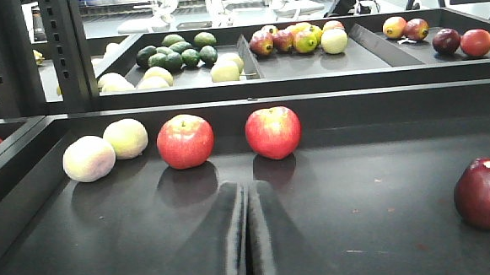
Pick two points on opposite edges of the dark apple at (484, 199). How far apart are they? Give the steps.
Physical span ≈ 8.5 cm
Edges: (484, 158), (484, 229)
Span in pixels = 229 - 158 = 71 px
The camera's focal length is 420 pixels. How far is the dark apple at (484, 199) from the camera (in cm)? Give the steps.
Depth = focal length * physical span / span in pixels = 420 * 8.5 / 71 = 50.3 cm
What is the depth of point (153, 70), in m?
1.079
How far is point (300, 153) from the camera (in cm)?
75.1
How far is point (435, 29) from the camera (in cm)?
153.4
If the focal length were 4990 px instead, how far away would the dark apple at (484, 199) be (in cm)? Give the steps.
Depth = focal length * physical span / span in pixels = 4990 * 8.5 / 71 = 597.4 cm
